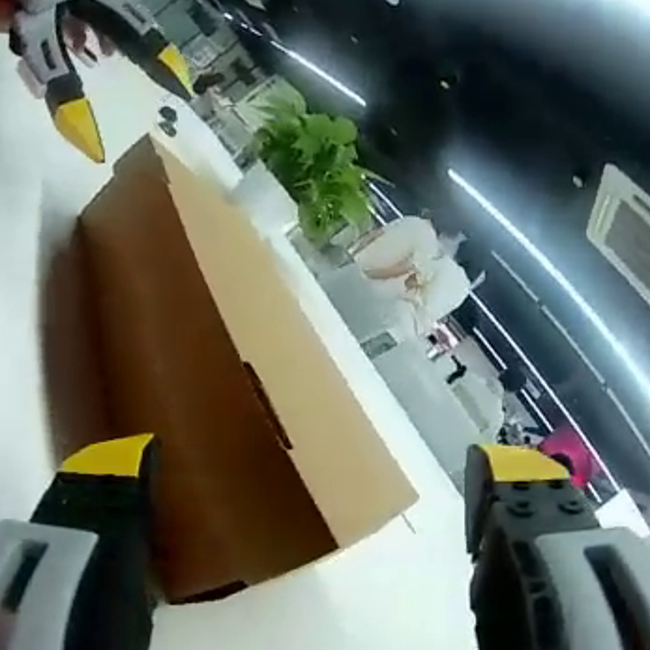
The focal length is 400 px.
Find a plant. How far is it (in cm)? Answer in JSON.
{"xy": [304, 147], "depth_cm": 77.0}
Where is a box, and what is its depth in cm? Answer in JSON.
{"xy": [280, 474], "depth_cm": 12.7}
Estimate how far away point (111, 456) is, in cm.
9.0
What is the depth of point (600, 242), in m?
2.282
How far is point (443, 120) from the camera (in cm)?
345.3
